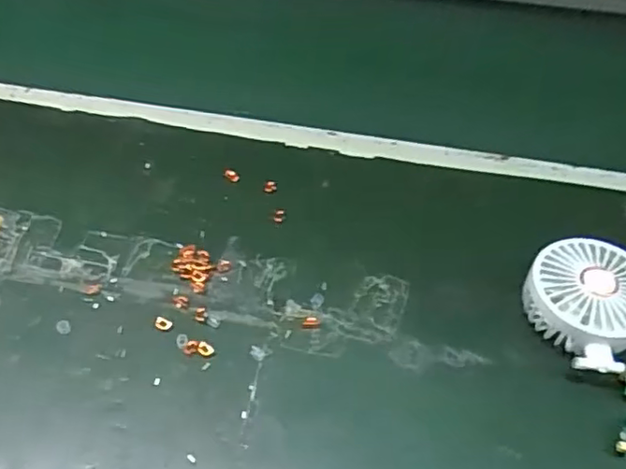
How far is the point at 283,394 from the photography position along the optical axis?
0.442 meters

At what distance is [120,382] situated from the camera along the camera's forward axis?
0.436 metres

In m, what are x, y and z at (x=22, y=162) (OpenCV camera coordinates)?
(-0.284, -0.071, 0.581)

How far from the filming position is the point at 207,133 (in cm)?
62.1

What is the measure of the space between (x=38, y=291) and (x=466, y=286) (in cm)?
35.2

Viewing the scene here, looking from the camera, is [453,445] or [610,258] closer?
[453,445]

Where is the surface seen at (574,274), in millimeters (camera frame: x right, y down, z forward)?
(193, 31, 477)

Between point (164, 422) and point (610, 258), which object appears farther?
point (610, 258)

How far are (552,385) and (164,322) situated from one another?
0.295 m

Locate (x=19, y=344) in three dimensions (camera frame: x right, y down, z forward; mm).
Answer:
(-228, 85, 452)

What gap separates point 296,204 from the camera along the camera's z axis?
0.564 meters

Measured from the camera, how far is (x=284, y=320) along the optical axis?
0.485 m

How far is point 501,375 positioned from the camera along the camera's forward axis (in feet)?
1.526

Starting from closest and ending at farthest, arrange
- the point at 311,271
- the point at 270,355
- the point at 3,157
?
the point at 270,355 < the point at 311,271 < the point at 3,157

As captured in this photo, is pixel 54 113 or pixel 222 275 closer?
pixel 222 275

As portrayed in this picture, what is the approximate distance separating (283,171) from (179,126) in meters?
0.123

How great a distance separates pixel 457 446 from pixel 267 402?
0.442 ft

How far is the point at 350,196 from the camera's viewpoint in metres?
0.576

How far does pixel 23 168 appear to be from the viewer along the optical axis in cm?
57.4

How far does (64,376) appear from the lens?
0.436 m

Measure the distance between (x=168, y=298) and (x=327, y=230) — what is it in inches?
6.03

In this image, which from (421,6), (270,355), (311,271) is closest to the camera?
(270,355)

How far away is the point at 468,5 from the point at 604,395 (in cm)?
58.3
